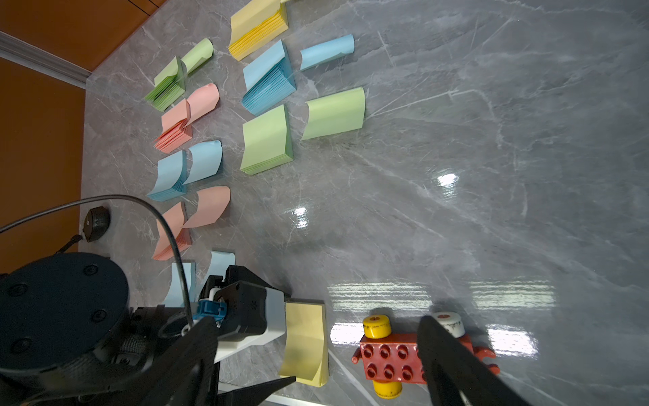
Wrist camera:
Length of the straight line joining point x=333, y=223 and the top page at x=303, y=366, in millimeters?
154 mm
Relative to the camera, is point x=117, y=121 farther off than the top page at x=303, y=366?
Yep
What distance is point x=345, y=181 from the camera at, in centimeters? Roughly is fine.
28 cm
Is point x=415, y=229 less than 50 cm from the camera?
Yep
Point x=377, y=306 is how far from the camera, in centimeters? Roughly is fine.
25 cm
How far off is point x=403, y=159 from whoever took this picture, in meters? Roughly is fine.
0.25 m
